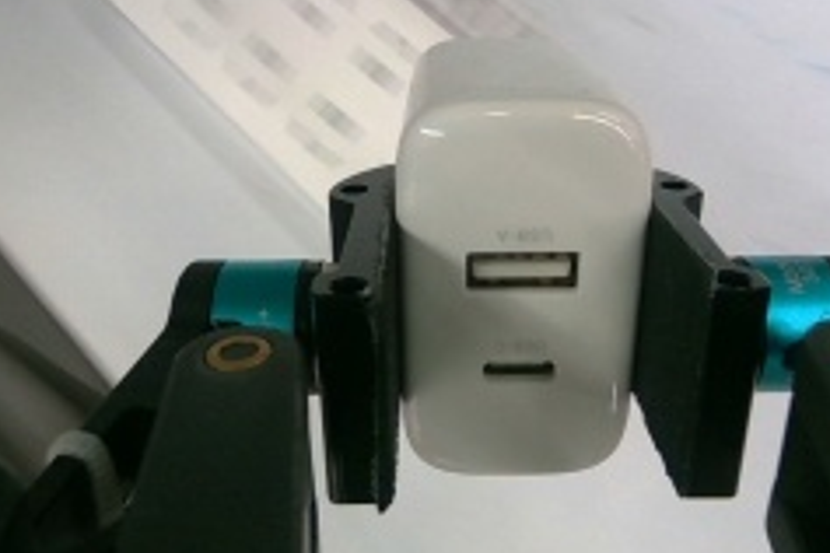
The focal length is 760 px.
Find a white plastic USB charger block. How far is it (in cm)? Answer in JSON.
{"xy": [523, 155], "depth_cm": 9.3}
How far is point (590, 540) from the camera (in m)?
0.297
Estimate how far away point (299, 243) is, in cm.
33.4
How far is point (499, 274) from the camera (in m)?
0.098
